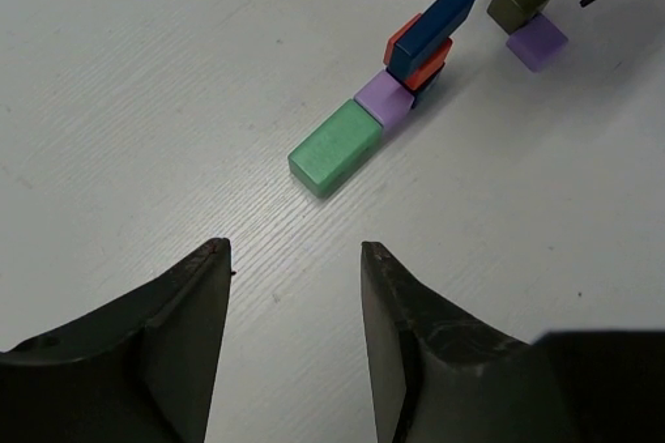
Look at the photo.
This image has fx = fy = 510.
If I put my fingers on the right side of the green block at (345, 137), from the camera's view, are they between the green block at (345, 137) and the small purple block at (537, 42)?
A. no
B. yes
B.

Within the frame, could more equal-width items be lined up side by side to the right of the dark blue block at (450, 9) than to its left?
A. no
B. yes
A.

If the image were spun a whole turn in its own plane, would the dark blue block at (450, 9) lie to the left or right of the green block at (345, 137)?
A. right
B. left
A.

